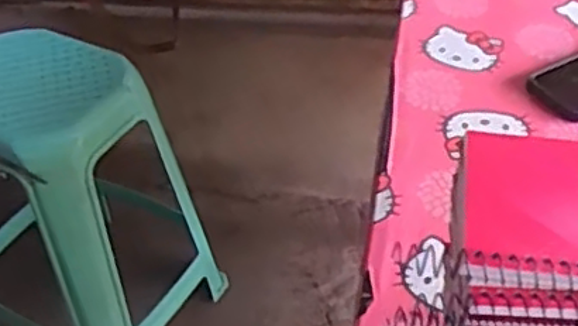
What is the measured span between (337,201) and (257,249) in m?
0.237

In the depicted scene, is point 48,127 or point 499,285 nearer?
point 499,285

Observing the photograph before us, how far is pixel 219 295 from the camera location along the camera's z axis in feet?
5.626

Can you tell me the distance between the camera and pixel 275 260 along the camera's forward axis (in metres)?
1.791

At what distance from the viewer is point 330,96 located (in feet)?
5.699

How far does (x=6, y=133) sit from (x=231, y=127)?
2.080ft

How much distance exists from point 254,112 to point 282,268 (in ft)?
1.162

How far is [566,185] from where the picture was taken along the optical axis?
13.00 inches

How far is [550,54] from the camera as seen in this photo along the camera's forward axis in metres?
0.845

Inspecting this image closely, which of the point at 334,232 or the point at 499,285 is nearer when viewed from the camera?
the point at 499,285

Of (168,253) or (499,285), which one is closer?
(499,285)

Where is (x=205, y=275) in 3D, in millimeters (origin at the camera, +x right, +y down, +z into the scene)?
(-174, 234, 1640)

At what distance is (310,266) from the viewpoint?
1771 mm

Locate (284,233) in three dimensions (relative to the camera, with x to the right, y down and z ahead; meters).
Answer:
(-0.012, 0.165, 1.846)

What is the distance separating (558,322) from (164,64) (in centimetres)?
142.7

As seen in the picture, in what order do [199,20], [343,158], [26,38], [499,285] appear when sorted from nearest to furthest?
[499,285]
[26,38]
[199,20]
[343,158]

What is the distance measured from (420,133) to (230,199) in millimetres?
1176

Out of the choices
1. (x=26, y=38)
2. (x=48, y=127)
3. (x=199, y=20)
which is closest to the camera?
(x=48, y=127)

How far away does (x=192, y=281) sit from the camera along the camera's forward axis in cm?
160.2

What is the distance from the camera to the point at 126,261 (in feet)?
5.479

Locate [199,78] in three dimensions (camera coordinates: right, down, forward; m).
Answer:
(-0.190, -0.179, 1.686)

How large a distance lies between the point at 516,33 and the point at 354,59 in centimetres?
80.0

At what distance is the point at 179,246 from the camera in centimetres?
166.0
